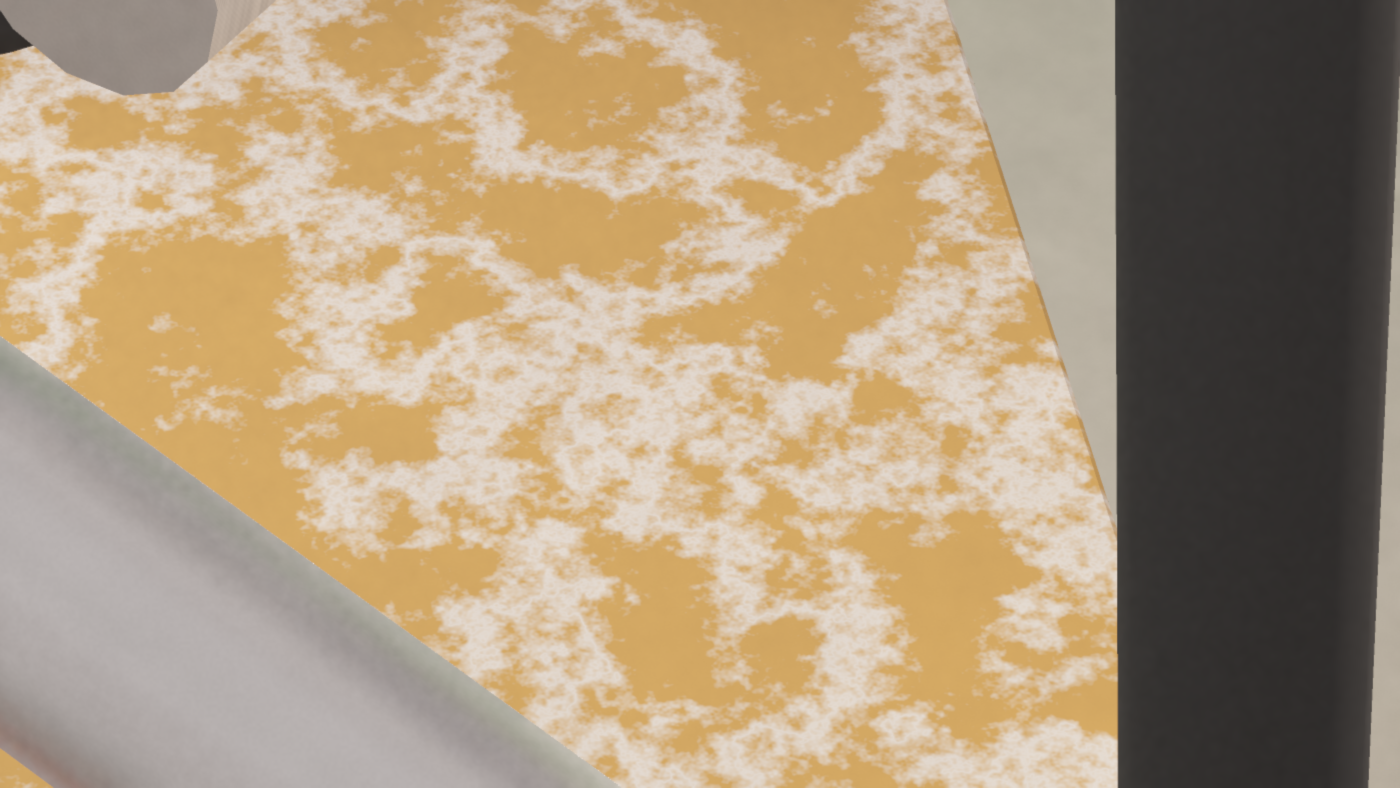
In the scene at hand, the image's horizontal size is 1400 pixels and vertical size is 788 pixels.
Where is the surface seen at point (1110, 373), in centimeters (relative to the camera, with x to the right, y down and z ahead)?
(23.1, -1.2, 254.2)

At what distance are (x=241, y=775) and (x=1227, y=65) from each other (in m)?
0.209

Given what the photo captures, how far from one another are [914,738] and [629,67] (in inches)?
14.28

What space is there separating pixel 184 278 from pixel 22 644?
0.873 metres

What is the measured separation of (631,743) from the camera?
4.678 ft

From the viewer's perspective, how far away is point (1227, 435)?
828mm

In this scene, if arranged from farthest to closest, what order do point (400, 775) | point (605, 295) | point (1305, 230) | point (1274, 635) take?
1. point (605, 295)
2. point (1274, 635)
3. point (1305, 230)
4. point (400, 775)

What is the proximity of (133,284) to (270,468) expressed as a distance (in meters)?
0.111

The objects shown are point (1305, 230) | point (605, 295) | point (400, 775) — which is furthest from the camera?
point (605, 295)

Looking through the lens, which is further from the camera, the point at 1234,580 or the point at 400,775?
the point at 1234,580

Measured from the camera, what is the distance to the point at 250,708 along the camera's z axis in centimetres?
72.4

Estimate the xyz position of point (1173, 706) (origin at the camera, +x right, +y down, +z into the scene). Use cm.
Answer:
(9.2, 6.1, 87.6)

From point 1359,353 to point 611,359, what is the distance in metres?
0.756

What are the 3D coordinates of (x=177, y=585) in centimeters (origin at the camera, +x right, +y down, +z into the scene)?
(-8.4, 3.1, 72.9)

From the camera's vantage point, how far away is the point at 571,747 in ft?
4.672

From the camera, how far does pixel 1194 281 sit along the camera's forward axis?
0.809 meters

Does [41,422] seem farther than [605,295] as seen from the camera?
No

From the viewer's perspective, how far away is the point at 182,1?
0.915 meters

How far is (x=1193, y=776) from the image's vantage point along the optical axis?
34.84 inches

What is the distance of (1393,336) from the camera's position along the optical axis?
2.571 metres

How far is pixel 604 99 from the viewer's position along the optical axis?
1.677 metres

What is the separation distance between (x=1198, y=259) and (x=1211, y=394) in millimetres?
30
